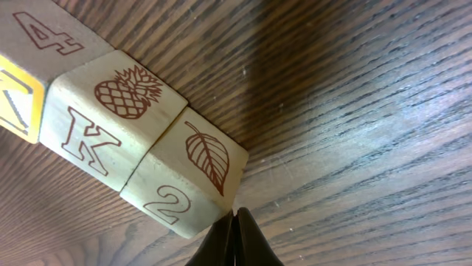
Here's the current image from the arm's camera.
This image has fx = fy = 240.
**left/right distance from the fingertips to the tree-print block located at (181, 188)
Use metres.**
Probably 0.016 metres left.

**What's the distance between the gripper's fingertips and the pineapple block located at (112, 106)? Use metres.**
0.061 metres from the fingertips.

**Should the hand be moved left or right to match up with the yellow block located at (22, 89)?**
Left, that's it.

